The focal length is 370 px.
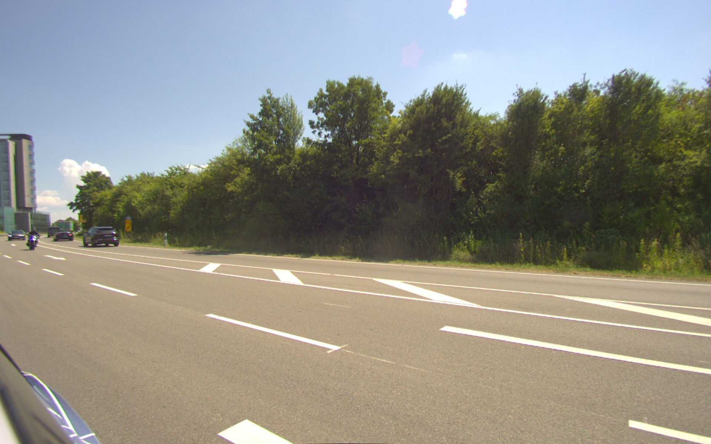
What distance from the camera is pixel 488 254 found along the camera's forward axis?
1492 centimetres

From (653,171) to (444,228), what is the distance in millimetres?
8063

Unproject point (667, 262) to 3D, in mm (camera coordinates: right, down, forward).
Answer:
(10155, 1301, 11802)

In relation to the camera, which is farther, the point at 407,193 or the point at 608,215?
the point at 407,193

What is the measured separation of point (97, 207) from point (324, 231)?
6544cm

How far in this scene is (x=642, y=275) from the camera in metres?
10.6

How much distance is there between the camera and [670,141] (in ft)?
46.0

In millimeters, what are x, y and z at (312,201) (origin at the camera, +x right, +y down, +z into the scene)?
(-2263, -1128, 22382)

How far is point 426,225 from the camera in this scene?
18.1m

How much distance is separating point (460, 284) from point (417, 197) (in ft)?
31.1

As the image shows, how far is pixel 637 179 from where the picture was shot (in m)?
14.3

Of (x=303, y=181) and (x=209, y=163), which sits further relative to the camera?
(x=209, y=163)

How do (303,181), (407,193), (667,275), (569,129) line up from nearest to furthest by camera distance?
(667,275)
(569,129)
(407,193)
(303,181)

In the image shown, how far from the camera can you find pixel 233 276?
37.9 feet

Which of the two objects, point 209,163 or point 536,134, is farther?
point 209,163

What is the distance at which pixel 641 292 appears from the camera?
8.00 metres

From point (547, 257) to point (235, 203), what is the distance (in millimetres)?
23362

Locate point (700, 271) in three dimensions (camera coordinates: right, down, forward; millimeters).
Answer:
(10424, 1454, 10996)

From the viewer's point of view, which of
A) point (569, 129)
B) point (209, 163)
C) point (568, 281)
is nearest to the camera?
point (568, 281)

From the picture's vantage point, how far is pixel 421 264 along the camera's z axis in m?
14.3

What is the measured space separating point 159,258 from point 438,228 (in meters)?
14.3

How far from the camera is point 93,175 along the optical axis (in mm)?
71635

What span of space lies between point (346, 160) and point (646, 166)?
1380 centimetres
